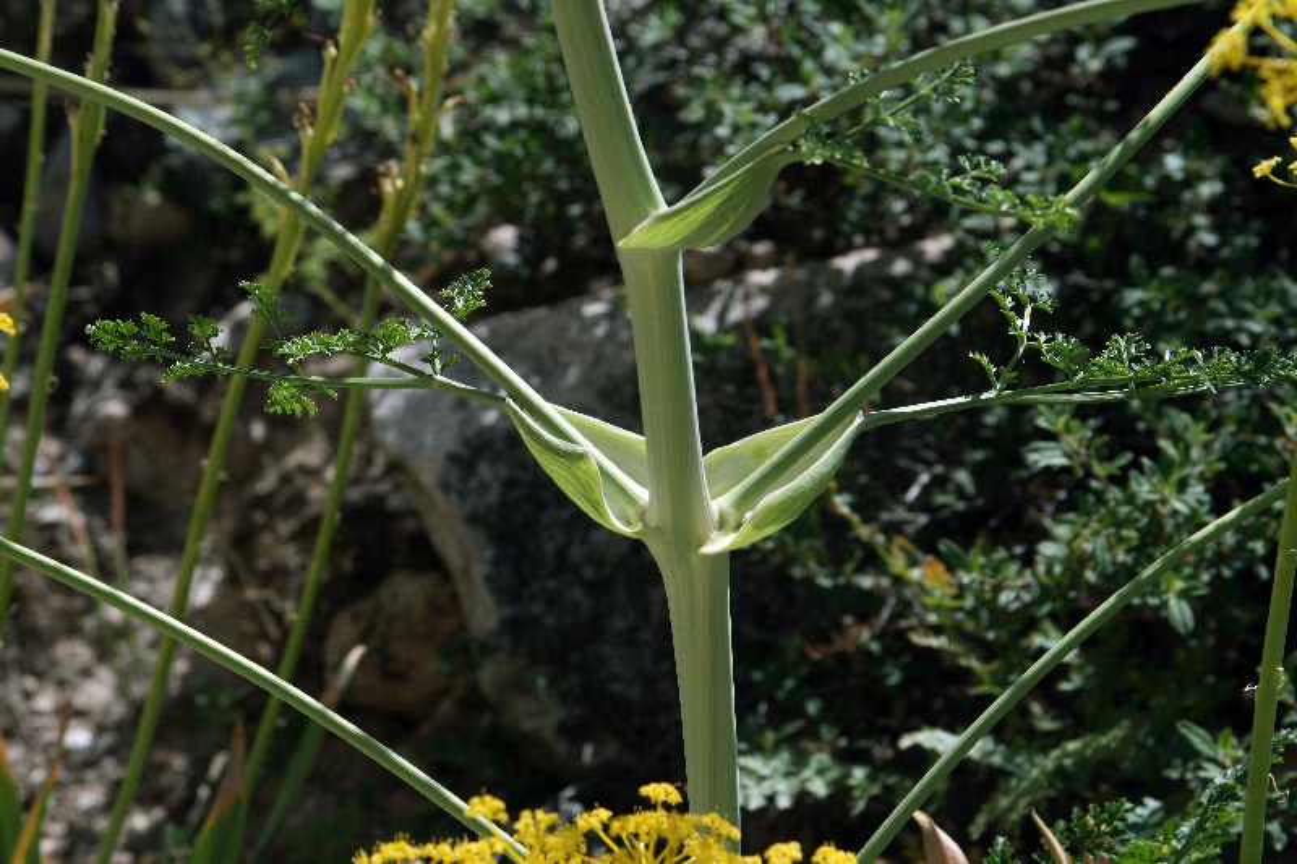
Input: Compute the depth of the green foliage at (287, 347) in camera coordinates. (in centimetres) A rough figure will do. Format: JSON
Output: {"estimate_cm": 49}
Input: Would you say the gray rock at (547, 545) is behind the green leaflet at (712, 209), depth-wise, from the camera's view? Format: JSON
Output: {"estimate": true}
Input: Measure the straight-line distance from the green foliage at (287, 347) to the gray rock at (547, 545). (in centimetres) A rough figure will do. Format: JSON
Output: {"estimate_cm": 52}
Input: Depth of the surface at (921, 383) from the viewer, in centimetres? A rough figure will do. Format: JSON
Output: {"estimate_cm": 98}
